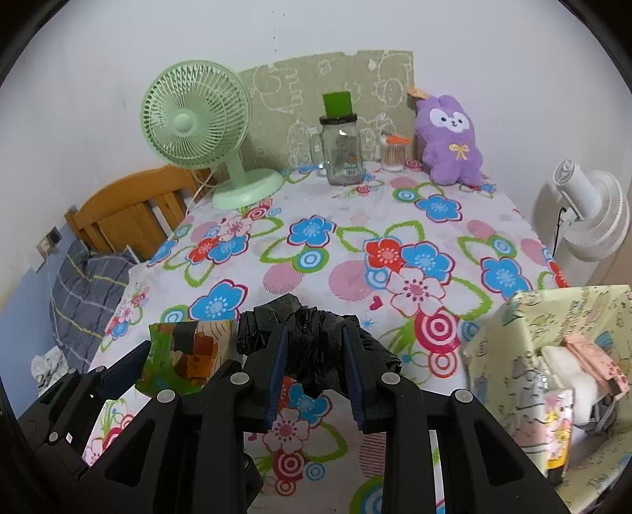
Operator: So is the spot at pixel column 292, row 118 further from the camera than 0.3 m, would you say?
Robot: Yes
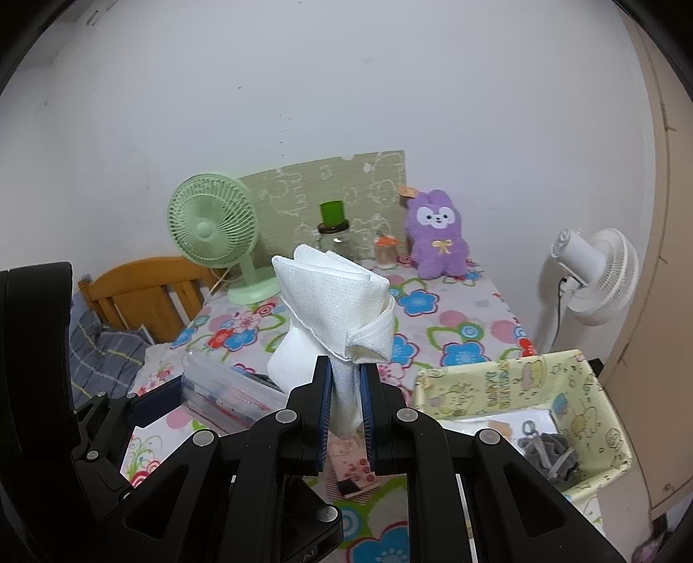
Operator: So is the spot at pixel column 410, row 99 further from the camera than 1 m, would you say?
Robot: No
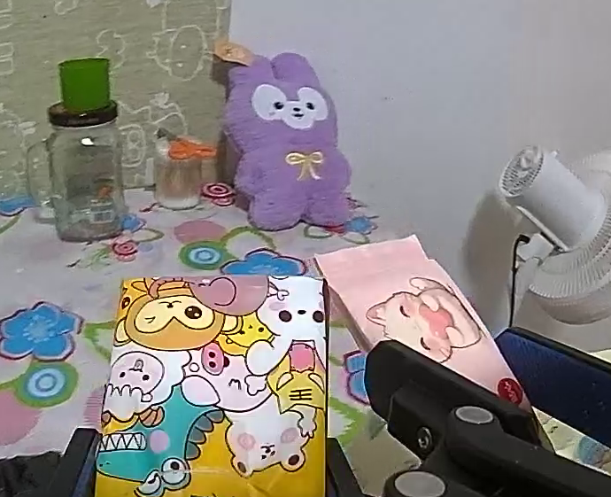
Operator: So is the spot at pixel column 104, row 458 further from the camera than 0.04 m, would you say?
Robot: Yes
